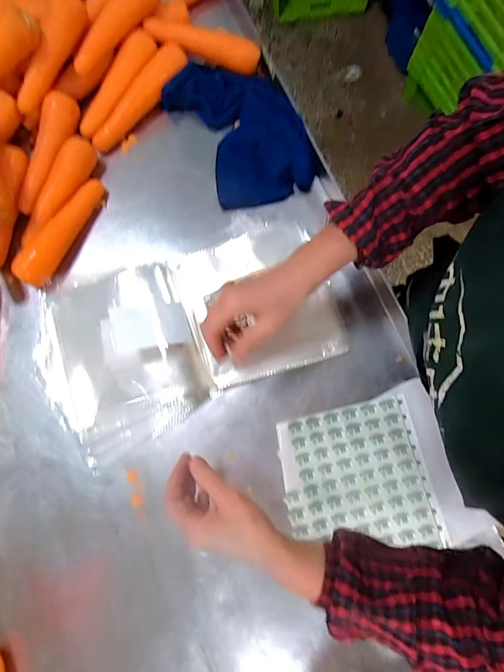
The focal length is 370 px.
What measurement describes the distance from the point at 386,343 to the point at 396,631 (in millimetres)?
332

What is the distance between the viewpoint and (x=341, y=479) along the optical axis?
0.50 m

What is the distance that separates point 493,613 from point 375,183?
1.256 feet

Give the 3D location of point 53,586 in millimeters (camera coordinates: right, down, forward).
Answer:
(-260, 329, 476)

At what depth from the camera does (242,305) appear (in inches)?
14.84

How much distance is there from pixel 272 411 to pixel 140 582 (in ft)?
0.94

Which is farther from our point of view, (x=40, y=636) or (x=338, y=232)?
(x=40, y=636)

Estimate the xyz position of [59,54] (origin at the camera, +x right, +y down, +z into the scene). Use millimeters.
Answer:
(-294, -430, 566)

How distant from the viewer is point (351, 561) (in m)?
0.34

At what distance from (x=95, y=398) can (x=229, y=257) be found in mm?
281

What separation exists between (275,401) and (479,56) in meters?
2.09

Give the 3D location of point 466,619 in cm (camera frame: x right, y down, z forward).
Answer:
(17.9, 23.6, 30.7)

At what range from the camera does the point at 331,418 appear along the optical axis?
513 mm

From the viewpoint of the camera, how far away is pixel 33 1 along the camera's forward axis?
54.3cm

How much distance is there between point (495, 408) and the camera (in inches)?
11.01

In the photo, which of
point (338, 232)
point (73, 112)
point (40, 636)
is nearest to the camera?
point (338, 232)

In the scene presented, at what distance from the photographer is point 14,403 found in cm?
53.2

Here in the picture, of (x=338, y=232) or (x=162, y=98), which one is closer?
(x=338, y=232)

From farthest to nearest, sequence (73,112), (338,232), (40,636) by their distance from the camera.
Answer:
(73,112), (40,636), (338,232)

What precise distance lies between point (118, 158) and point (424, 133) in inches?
18.65

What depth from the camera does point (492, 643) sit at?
28.3 cm

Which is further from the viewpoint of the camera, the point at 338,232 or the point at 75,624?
the point at 75,624

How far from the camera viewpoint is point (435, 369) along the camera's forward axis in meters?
0.35
